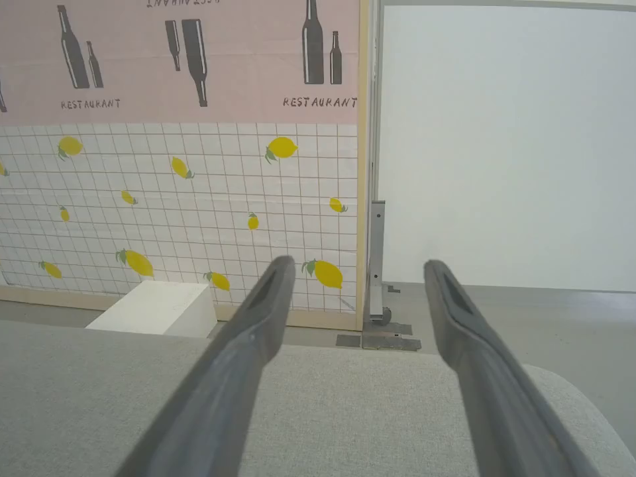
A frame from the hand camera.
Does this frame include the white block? Yes.
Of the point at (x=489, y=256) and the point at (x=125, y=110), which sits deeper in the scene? The point at (x=489, y=256).
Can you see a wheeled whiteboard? Yes.
